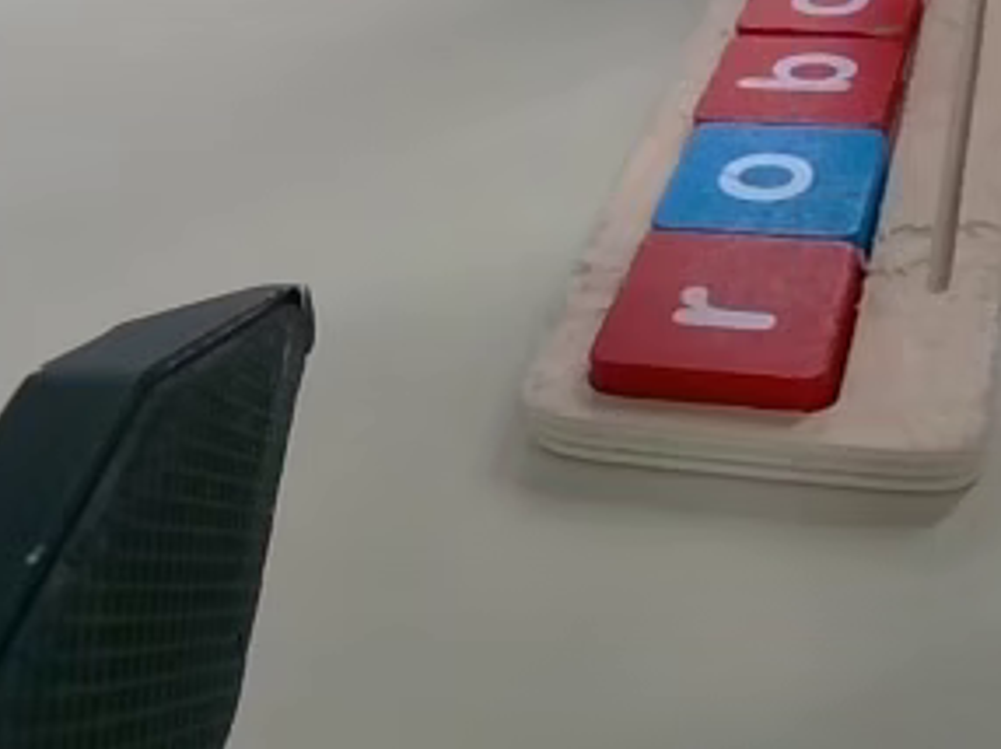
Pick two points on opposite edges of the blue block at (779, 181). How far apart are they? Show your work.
True size: about 3.0 cm
Edge pixels: (678, 171), (879, 191)
Apparent size = sqrt((879 - 678)^2 + (191 - 171)^2) = 202 px
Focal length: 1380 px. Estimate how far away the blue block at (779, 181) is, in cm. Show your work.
Depth = focal length * true size / apparent size = 1380 * 3.0 / 202 = 20.5 cm
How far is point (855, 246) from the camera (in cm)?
18.6
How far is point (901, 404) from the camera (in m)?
0.165
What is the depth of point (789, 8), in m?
0.253
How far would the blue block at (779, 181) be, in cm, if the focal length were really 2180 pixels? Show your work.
Depth = focal length * true size / apparent size = 2180 * 3.0 / 202 = 32.4 cm
